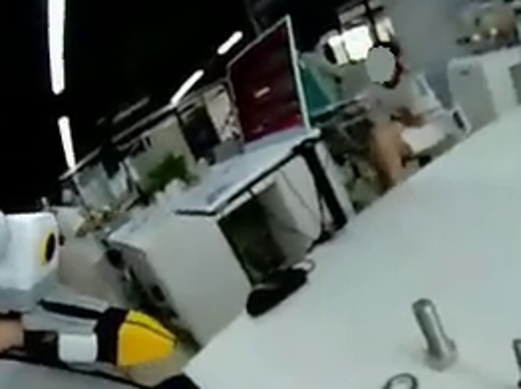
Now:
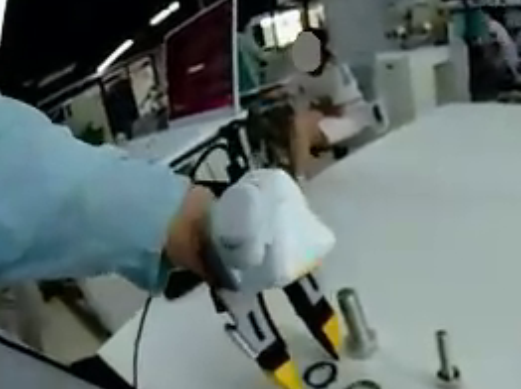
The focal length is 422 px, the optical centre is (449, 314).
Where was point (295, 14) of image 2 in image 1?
[363, 30]
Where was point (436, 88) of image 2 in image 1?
[514, 89]
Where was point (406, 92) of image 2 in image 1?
[485, 96]
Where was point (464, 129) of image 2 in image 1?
out of view
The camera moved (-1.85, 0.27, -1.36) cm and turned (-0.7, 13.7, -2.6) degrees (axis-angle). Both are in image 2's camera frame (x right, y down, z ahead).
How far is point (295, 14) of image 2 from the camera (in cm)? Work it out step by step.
Same point in image 1: (363, 30)
Lens distortion: too large to triangulate
Estimated depth ≈ 462.3 cm
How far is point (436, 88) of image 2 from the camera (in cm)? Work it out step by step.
Same point in image 1: (514, 89)
Lens distortion: too large to triangulate
Estimated depth ≈ 369.6 cm
